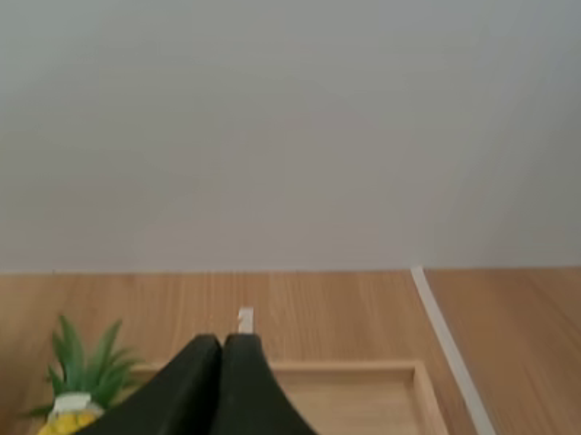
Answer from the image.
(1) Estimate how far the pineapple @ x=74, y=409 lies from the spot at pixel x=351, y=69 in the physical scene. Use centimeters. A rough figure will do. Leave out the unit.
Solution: 32
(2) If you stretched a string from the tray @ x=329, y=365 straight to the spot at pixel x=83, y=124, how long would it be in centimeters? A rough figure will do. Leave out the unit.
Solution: 28
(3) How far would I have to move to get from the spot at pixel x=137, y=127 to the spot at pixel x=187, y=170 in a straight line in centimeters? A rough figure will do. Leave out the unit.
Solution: 6
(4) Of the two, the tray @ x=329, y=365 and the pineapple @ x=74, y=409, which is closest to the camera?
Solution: pineapple
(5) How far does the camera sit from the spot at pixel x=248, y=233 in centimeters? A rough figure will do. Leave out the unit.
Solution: 53
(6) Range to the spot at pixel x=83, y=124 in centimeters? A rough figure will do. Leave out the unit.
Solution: 47
